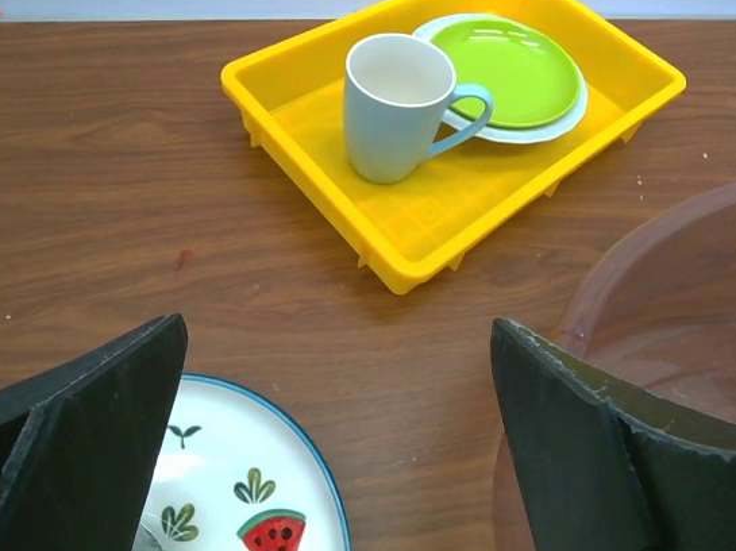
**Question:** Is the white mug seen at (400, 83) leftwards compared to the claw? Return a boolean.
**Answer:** false

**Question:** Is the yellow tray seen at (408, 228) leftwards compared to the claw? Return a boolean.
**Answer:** false

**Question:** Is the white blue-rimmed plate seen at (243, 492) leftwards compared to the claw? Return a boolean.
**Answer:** true

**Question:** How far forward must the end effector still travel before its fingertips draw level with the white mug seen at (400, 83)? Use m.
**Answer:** The white mug seen at (400, 83): 0.299 meters.

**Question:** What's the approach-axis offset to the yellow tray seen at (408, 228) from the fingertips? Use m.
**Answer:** 0.223 meters along the approach axis.

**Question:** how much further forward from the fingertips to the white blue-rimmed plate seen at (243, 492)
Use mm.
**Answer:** Looks like 9 millimeters.

